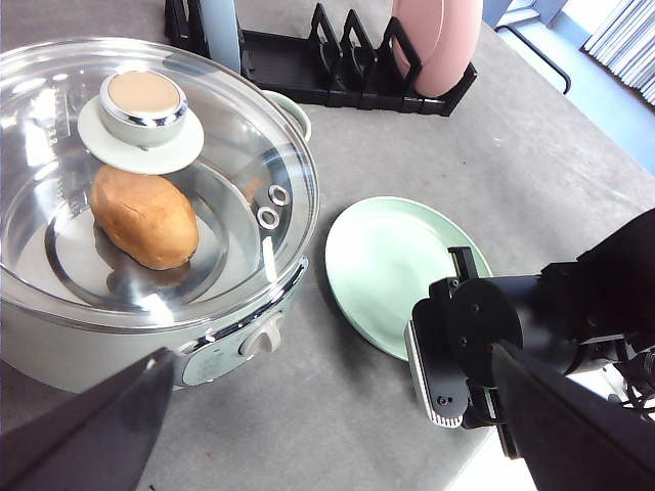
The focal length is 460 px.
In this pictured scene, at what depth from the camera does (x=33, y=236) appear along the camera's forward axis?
35.3 centimetres

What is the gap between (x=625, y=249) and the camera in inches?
9.85

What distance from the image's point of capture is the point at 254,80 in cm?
58.1

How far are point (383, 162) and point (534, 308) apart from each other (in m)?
0.389

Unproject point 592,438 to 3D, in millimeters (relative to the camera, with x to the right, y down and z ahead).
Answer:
(45, 35, 83)

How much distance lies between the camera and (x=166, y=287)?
380 mm

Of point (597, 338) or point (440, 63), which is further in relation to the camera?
point (440, 63)

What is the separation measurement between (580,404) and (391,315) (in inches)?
15.60

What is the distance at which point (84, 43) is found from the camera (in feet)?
1.110

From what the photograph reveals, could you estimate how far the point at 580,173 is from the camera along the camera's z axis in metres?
0.770

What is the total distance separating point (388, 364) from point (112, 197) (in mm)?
284

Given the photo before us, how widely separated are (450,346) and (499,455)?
0.631 feet

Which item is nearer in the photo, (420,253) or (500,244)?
(420,253)

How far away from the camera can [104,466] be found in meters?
0.091

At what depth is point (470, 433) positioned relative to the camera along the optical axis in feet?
1.447

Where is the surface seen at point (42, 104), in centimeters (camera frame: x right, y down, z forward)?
(-21.4, -10.1, 33.5)

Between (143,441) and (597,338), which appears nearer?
(143,441)

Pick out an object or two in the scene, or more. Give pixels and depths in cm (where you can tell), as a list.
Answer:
- steamer (124,306)
- grey tabletop (338,408): 41.0 cm
- pink dish (434,40): 59.7 cm
